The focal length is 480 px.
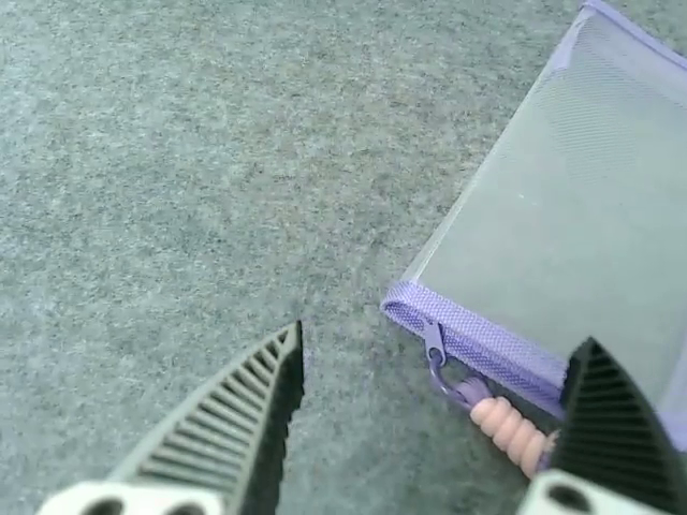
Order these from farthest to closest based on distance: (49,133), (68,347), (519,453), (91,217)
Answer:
(49,133) > (91,217) > (68,347) > (519,453)

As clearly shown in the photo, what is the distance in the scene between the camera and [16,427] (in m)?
0.194

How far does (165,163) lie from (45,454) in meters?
0.145

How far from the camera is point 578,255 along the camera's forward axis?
9.13 inches

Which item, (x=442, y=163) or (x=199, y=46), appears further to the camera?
(x=199, y=46)

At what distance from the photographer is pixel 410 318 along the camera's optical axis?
210 millimetres

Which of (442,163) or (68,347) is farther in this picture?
(442,163)

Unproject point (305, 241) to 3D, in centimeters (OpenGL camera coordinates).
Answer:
(-1.7, 0.8, -23.5)

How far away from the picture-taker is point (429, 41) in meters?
0.303

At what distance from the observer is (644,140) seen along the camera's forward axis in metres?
0.268

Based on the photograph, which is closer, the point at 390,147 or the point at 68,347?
the point at 68,347

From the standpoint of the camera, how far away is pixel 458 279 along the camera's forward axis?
0.226 metres

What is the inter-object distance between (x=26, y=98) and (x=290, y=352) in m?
0.266

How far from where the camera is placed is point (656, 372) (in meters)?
0.205

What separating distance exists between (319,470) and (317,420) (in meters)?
0.019

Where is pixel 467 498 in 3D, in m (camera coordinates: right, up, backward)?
(0.047, -0.090, -0.182)

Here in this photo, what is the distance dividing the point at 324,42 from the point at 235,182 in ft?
0.386

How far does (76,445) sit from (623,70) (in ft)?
1.142

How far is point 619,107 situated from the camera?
10.98 inches

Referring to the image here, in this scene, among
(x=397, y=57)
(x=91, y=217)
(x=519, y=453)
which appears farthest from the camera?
(x=397, y=57)

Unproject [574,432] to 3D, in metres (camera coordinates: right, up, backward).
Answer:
(0.041, -0.030, -0.085)

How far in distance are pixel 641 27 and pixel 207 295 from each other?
319 millimetres

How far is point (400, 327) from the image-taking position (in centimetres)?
21.4
